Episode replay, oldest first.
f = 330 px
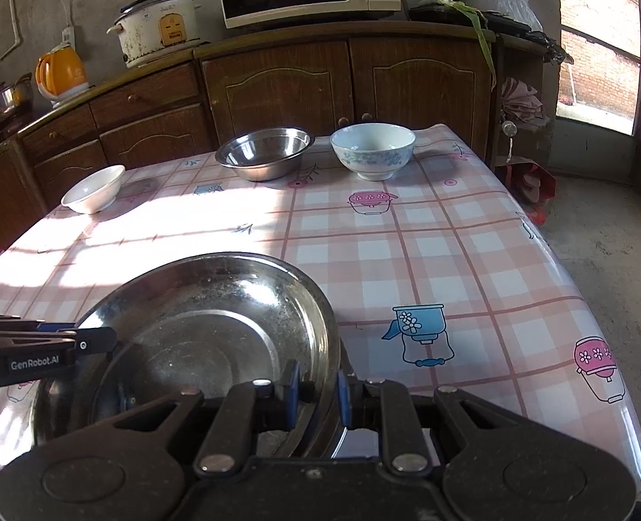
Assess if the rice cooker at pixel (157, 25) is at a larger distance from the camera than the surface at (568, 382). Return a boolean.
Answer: true
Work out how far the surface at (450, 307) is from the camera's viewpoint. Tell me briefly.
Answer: Roughly 11.3 inches from the viewpoint.
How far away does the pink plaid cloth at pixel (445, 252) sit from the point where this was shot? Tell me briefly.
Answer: The camera is 13.7 inches from the pink plaid cloth at pixel (445, 252).
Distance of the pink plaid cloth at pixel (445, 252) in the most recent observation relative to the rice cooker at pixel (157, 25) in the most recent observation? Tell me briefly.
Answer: They're about 41.2 inches apart.
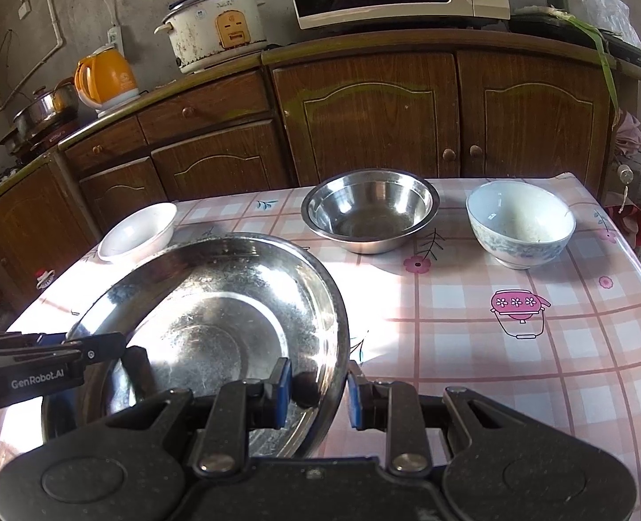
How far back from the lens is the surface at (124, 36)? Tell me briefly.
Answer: Roughly 38.9 inches.
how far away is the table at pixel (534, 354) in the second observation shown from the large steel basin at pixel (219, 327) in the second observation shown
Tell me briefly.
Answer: Roughly 10.5 inches.
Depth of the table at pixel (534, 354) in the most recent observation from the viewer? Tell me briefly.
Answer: Depth: 9.7 inches.
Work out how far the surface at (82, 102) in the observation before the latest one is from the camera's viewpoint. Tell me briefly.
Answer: The surface at (82, 102) in the observation before the latest one sits about 29.2 inches away.
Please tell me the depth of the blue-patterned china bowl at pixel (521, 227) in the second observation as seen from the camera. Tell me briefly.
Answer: Maybe 14.2 inches.
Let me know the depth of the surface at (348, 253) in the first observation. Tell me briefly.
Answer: Depth: 14.4 inches.
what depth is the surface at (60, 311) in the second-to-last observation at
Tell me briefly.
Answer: Maybe 13.7 inches.
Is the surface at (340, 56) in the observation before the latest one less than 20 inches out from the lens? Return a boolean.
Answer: false
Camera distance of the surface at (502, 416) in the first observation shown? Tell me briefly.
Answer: I'd say 2.7 inches.
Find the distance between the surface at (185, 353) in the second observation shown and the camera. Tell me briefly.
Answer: Close to 7.6 inches.
